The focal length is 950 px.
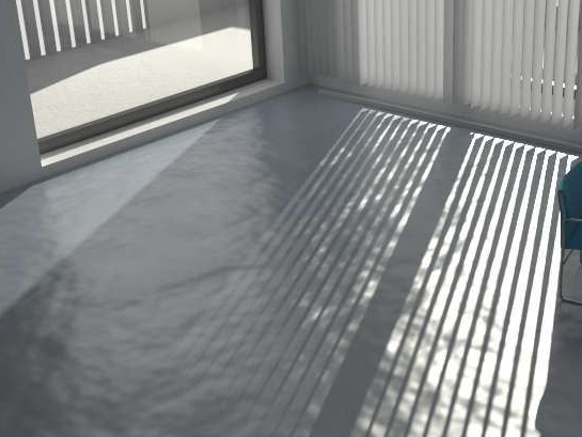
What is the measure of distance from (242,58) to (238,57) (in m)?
0.07

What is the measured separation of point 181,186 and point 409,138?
2.15 m

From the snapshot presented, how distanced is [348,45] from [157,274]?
161 inches

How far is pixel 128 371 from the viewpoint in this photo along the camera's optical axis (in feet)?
17.4

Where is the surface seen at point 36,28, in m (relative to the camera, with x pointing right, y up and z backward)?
(-2.20, 1.65, -8.03)

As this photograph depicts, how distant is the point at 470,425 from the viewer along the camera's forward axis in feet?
15.6

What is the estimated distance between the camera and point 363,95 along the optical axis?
9.73m

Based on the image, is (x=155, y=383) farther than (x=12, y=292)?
No

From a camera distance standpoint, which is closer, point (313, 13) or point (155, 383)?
point (155, 383)

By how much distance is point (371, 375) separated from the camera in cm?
518

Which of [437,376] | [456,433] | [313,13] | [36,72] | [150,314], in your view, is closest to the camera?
[456,433]

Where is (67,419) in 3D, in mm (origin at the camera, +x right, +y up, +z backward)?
(-1167, -1049, -4928)

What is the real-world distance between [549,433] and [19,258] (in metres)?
3.83

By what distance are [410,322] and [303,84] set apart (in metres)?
5.00

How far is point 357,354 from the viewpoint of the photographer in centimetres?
538

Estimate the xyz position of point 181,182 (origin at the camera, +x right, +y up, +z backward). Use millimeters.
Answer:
(-917, 303, -7843)

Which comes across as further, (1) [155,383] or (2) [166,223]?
(2) [166,223]

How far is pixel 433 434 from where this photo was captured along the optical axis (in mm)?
4708

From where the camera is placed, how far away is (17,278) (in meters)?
6.40

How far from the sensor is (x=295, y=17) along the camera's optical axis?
9.83 metres

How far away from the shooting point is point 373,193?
24.3 feet

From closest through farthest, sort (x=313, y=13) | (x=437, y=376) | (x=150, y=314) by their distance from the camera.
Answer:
(x=437, y=376), (x=150, y=314), (x=313, y=13)

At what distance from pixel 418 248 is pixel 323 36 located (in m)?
3.78
